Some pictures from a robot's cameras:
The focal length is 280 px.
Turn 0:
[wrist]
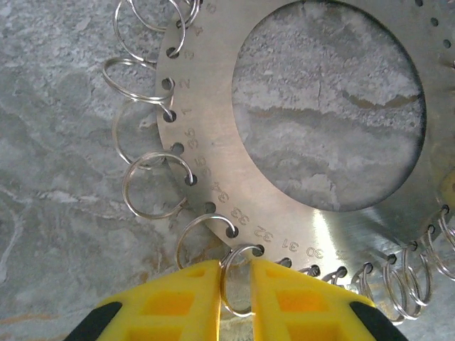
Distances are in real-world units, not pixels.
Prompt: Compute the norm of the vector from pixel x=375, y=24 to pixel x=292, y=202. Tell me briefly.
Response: The distance from pixel x=375, y=24 to pixel x=292, y=202 is 0.088 m.

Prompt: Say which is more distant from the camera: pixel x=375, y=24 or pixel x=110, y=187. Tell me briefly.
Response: For pixel x=375, y=24 versus pixel x=110, y=187, the deeper object is pixel x=375, y=24.

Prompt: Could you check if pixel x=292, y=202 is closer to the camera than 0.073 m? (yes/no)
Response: No

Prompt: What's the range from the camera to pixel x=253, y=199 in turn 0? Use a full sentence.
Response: Pixel x=253, y=199 in turn 0 has a depth from the camera of 0.101 m.

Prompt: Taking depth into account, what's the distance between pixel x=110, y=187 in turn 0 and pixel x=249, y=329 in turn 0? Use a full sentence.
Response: The vector from pixel x=110, y=187 in turn 0 to pixel x=249, y=329 in turn 0 has a length of 0.069 m.

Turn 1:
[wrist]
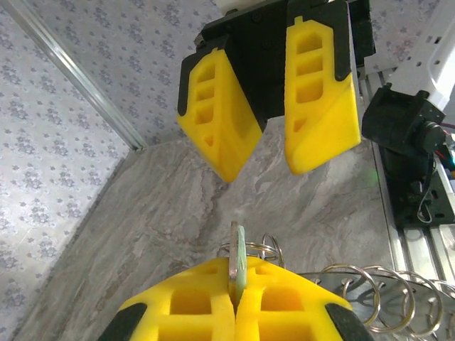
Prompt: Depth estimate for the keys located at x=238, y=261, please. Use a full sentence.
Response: Measured from the camera, the keys located at x=238, y=261 are 0.071 m away.

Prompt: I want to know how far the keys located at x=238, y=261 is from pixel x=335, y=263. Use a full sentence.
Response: The distance from the keys located at x=238, y=261 to pixel x=335, y=263 is 0.371 m.

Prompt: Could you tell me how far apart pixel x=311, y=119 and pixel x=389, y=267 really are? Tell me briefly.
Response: From pixel x=311, y=119 to pixel x=389, y=267 it is 0.344 m.

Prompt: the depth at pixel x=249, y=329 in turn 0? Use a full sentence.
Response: In camera coordinates, pixel x=249, y=329 in turn 0 has a depth of 0.098 m.

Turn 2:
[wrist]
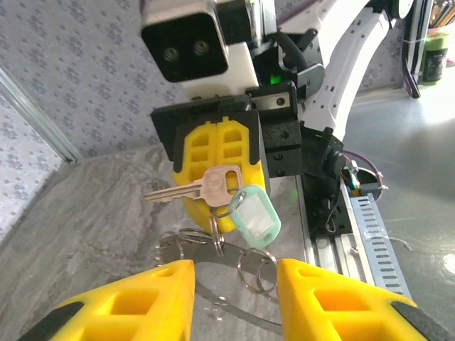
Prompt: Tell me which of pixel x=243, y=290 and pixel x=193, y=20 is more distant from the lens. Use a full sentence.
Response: In terms of distance to the camera, between pixel x=243, y=290 and pixel x=193, y=20 the larger belongs to pixel x=243, y=290.

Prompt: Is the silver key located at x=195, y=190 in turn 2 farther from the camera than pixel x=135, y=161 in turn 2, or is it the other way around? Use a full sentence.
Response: Comparing the silver key located at x=195, y=190 in turn 2 with pixel x=135, y=161 in turn 2, the object at greater depth is pixel x=135, y=161 in turn 2.

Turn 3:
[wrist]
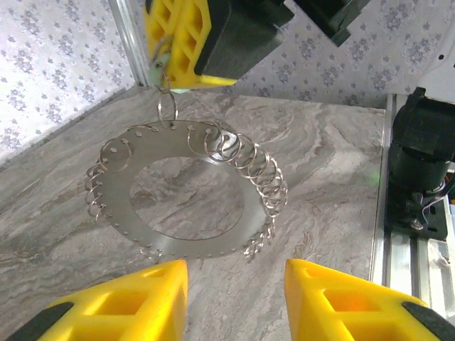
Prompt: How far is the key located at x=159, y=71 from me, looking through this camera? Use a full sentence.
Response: The distance between the lens and the key located at x=159, y=71 is 0.152 m.

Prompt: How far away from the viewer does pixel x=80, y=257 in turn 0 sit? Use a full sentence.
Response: From where the picture was taken, pixel x=80, y=257 in turn 0 is about 0.088 m away.

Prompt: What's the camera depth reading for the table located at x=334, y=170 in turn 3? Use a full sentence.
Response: The depth of the table located at x=334, y=170 in turn 3 is 0.466 m.

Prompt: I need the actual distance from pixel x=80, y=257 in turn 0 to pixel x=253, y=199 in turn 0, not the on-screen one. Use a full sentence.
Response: Taking depth into account, pixel x=80, y=257 in turn 0 and pixel x=253, y=199 in turn 0 are 0.060 m apart.

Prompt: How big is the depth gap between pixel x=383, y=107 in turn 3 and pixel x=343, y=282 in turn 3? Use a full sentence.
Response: The depth of pixel x=383, y=107 in turn 3 minus the depth of pixel x=343, y=282 in turn 3 comes out to 0.602 m.

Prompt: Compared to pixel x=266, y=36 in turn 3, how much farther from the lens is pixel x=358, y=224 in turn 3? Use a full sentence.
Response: The depth of pixel x=358, y=224 in turn 3 exceeds that of pixel x=266, y=36 in turn 3 by 0.239 m.

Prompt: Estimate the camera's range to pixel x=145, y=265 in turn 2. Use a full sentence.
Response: The range from the camera to pixel x=145, y=265 in turn 2 is 0.525 m.

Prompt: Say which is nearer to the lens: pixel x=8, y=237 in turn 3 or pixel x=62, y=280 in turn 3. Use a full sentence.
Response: Between pixel x=62, y=280 in turn 3 and pixel x=8, y=237 in turn 3, the nearer to the camera turns out to be pixel x=62, y=280 in turn 3.

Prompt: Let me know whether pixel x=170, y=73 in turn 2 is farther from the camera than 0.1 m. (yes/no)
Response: Yes

